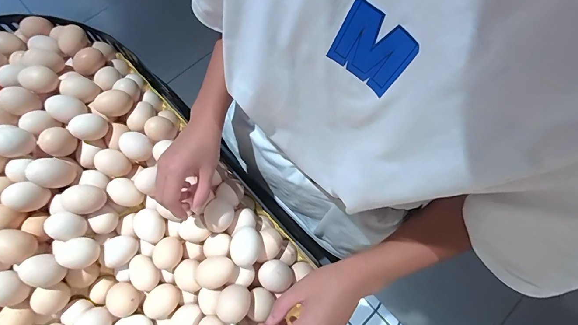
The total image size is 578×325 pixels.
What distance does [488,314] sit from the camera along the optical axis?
1.309 metres

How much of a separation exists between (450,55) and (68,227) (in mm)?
483

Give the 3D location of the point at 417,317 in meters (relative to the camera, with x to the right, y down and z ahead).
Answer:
(0.518, 0.629, 1.279)

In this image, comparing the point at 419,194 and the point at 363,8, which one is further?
the point at 419,194

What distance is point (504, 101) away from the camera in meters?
0.172

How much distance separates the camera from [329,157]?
0.973ft

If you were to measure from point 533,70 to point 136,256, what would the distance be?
0.494 m

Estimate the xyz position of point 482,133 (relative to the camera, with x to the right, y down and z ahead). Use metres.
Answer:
(0.115, -0.018, 0.189)

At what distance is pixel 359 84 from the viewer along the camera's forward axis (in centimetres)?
23.0

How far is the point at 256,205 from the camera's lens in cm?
51.1

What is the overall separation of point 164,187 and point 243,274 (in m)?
0.177

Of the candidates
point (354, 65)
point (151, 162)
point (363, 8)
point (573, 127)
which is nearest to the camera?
point (573, 127)

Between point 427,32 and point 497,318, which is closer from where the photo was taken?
point 427,32

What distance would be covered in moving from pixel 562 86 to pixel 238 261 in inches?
14.92

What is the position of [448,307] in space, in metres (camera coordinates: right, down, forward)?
(0.657, 0.600, 1.316)

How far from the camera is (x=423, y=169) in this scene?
224 mm

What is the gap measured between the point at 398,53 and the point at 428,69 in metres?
0.022

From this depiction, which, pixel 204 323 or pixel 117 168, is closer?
pixel 204 323

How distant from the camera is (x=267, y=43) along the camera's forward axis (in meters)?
0.251

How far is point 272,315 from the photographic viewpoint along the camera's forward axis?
35.3 cm

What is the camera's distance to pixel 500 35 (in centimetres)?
15.6

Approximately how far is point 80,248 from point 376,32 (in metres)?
0.449

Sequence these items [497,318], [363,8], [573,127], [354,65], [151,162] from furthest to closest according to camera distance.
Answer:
[497,318], [151,162], [354,65], [363,8], [573,127]
